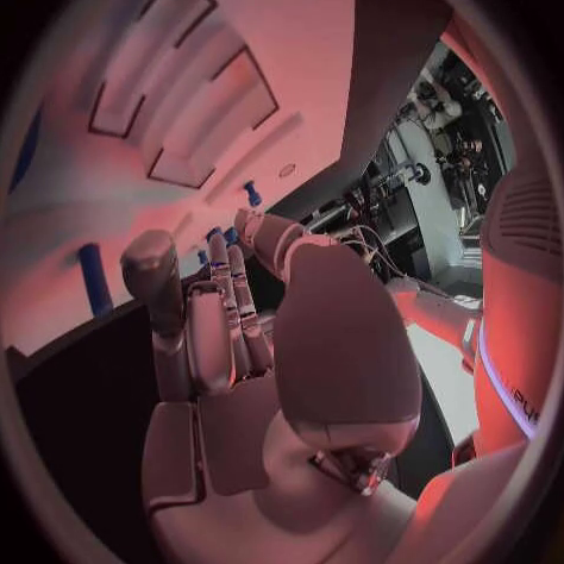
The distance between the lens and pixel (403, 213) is 44.1 in.
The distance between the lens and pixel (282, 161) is 6.0 in.
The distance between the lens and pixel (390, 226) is 46.8 in.
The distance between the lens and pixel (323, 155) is 7.7 in.
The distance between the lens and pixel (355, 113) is 5.1 in.
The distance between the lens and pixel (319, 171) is 9.8 in.
